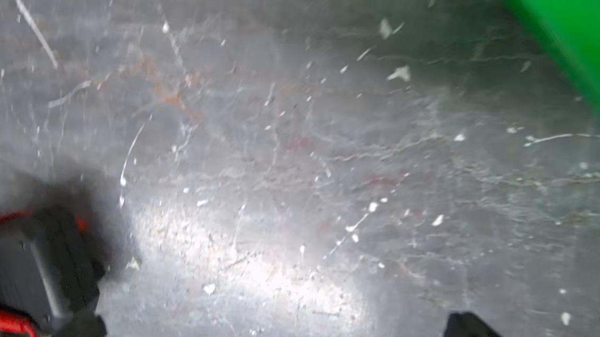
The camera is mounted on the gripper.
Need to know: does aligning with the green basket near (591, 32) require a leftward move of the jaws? No
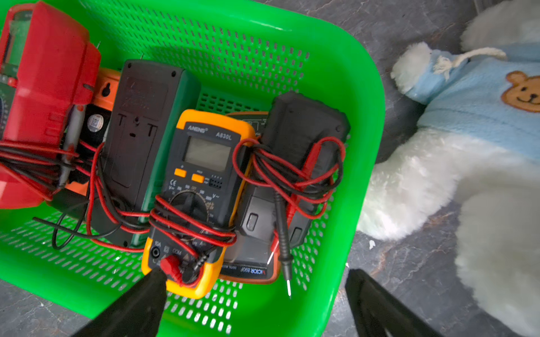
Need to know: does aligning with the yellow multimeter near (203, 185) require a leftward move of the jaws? Yes
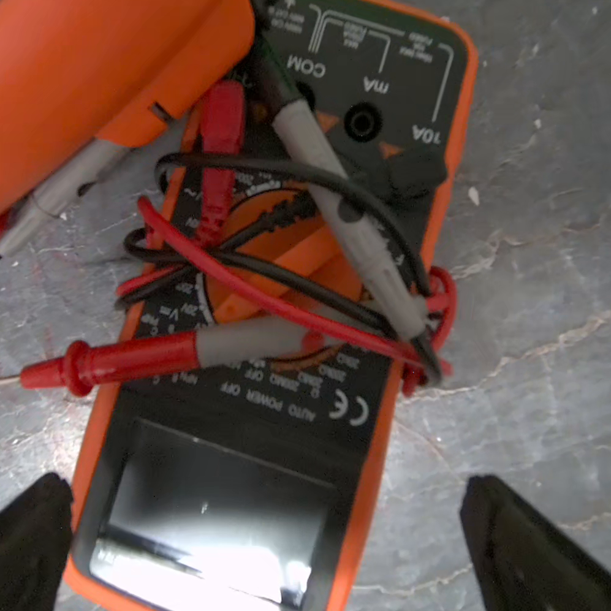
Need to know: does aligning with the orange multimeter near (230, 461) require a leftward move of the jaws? Yes
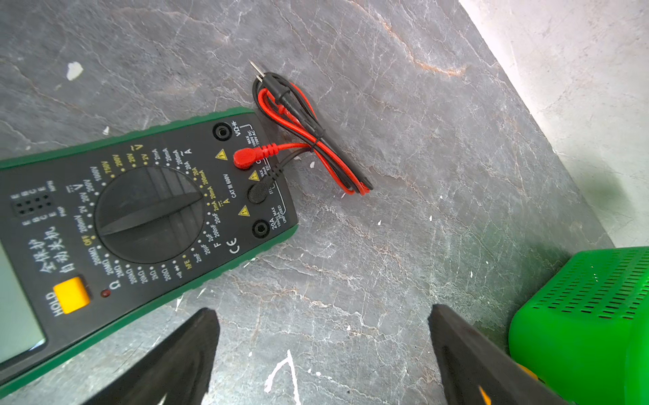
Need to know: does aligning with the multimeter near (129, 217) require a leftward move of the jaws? Yes
